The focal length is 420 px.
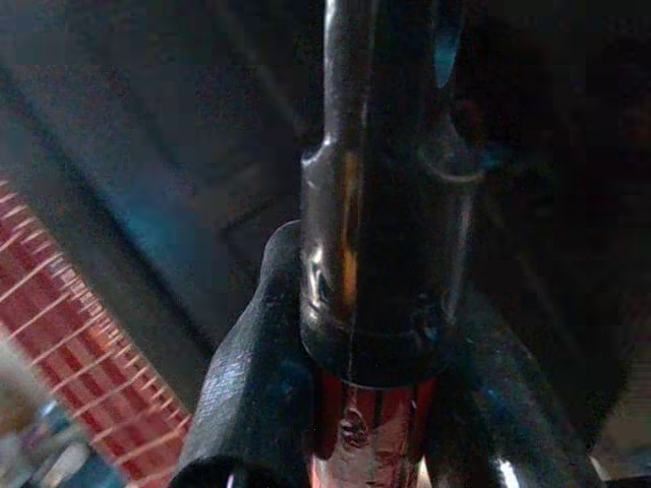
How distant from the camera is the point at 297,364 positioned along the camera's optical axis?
0.198 feet

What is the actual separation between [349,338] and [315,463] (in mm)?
29

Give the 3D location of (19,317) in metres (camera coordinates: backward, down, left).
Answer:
(-0.548, 0.097, 0.413)

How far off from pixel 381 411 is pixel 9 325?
2.169 feet

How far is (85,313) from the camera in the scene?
532 millimetres

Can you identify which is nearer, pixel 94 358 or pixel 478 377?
pixel 478 377

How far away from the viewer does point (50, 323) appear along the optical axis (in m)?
0.540

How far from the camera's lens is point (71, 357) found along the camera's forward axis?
54.5cm

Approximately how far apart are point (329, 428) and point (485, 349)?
0.028 m

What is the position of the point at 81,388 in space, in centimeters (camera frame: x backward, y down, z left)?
(-55.7, 19.6, 33.5)

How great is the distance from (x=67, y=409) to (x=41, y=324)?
12.6 centimetres

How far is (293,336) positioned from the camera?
62 mm

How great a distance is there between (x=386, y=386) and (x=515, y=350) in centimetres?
2.1

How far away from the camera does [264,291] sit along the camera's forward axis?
0.218ft

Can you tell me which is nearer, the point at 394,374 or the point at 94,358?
the point at 394,374

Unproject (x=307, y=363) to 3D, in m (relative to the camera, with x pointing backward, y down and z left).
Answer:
(-0.062, 0.018, 0.003)

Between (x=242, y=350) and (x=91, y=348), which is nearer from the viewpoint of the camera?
(x=242, y=350)

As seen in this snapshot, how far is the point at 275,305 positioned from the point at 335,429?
0.074 feet

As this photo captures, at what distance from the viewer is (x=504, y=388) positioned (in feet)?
0.188

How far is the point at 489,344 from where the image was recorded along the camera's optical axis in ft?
0.203

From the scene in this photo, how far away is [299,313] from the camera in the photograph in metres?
0.063
